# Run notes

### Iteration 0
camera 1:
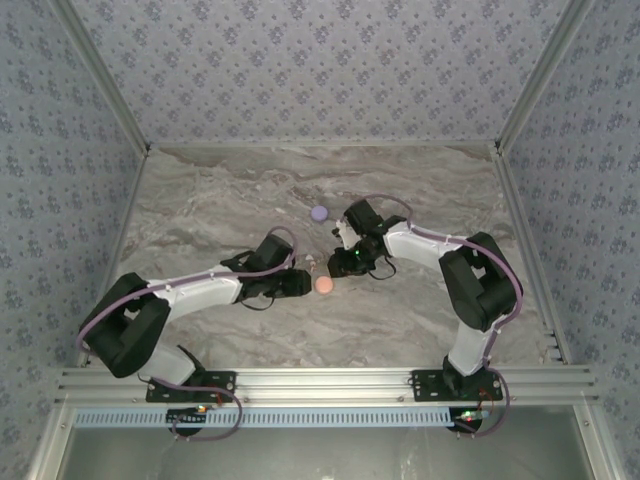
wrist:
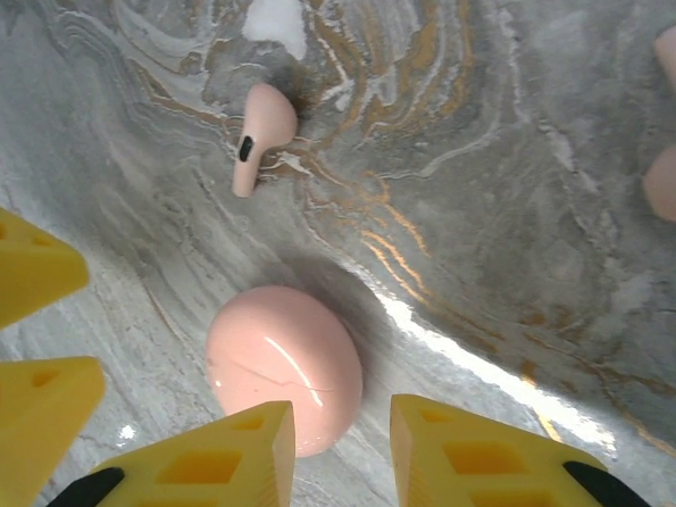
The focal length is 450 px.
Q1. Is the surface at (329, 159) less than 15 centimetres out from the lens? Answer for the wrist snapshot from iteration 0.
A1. yes


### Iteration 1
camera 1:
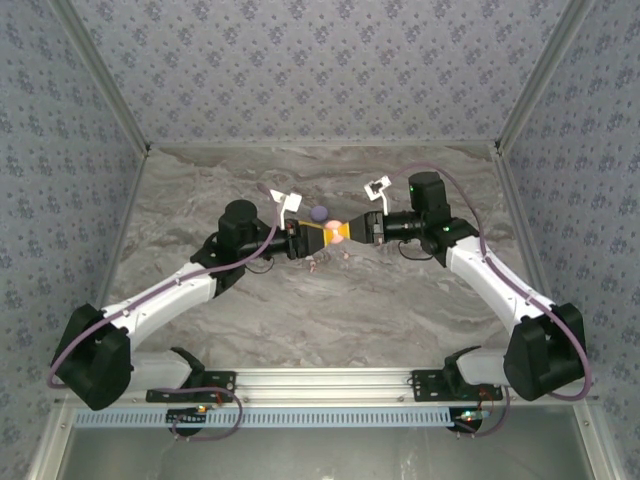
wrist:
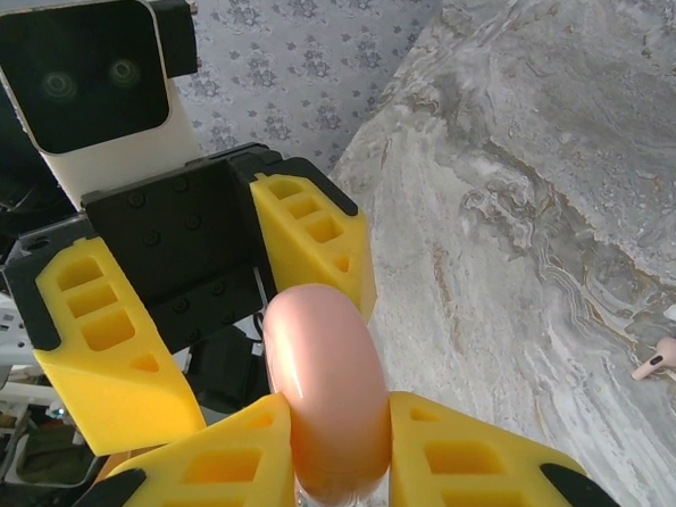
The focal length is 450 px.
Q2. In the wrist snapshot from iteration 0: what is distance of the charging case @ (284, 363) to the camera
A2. The camera is 11.2 centimetres from the charging case @ (284, 363).

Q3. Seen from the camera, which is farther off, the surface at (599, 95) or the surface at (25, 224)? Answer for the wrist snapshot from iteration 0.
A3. I'd go with the surface at (25, 224).

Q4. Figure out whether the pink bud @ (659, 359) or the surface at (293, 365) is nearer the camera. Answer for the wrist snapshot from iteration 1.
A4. The surface at (293, 365) is in front.

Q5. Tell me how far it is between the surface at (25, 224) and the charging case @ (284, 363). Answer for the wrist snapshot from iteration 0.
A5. approx 10.6 centimetres

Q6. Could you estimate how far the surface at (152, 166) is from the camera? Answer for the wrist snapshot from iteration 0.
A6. 15.2 centimetres or so.

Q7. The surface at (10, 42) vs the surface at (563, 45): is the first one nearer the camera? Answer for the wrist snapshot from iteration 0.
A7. no

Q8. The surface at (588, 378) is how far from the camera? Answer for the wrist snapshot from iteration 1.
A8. Roughly 29.3 centimetres.

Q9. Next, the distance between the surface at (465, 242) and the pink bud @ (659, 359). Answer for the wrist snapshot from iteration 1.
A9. Roughly 19.8 centimetres.

